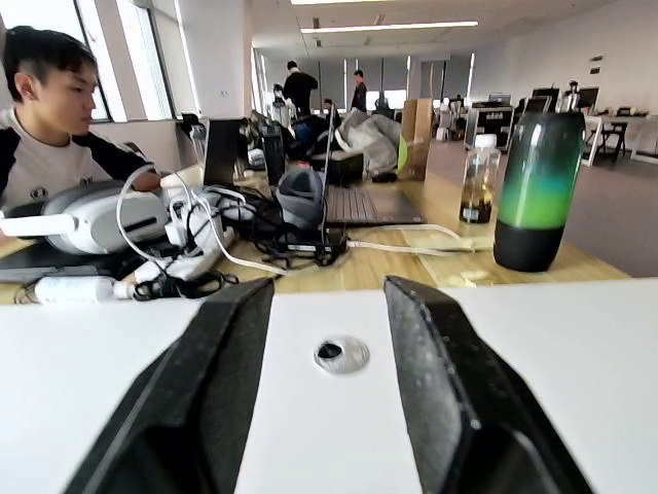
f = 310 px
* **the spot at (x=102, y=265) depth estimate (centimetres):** 51.4
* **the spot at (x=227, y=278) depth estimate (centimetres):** 48.7
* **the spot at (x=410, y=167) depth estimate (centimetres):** 116.5
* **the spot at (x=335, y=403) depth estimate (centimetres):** 26.8
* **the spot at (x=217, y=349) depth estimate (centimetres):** 6.0
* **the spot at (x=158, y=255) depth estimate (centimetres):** 52.1
